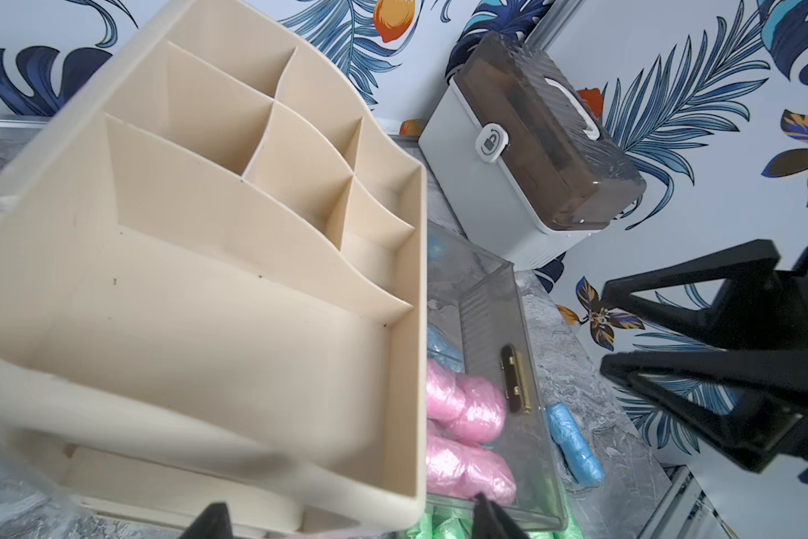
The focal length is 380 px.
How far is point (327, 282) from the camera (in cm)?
17.9
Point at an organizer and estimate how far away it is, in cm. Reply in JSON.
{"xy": [156, 321], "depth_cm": 14.9}
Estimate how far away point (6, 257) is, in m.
0.098
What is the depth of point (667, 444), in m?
0.678
